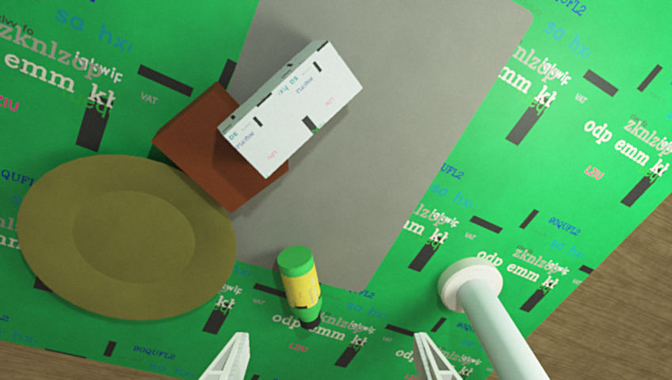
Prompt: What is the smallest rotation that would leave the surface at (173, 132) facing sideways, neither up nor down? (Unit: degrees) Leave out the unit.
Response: 90

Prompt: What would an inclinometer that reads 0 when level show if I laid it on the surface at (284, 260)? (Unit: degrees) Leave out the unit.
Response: 90

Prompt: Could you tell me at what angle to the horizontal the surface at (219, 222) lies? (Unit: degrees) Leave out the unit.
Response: 14

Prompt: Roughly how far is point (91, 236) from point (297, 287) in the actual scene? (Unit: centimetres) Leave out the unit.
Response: 25.0

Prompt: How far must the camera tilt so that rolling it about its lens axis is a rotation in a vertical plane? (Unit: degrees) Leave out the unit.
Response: 59

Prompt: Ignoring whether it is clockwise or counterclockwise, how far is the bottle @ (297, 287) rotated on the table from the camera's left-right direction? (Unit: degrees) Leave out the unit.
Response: 82

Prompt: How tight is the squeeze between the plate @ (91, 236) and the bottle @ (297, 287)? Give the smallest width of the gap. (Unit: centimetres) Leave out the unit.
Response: 5.1

